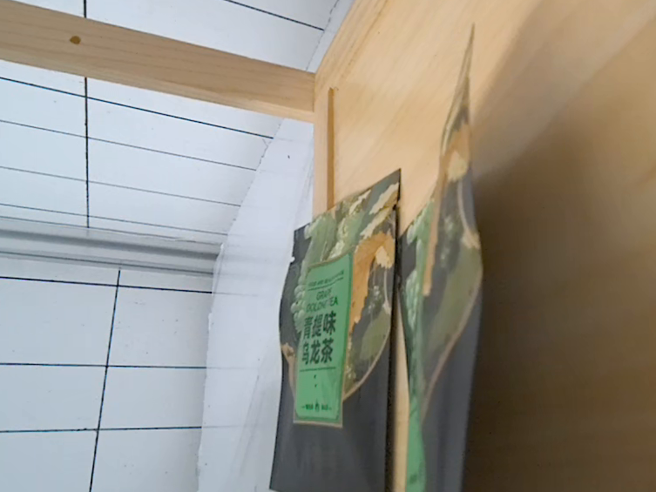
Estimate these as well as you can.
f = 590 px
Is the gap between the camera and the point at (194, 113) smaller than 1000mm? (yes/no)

yes

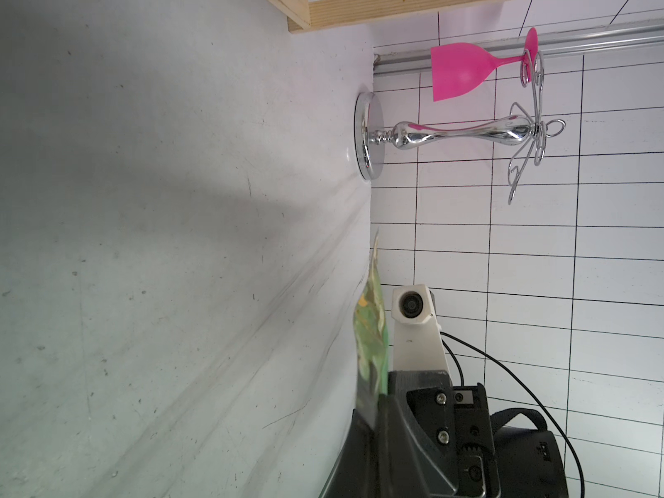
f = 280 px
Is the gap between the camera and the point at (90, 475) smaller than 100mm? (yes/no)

no

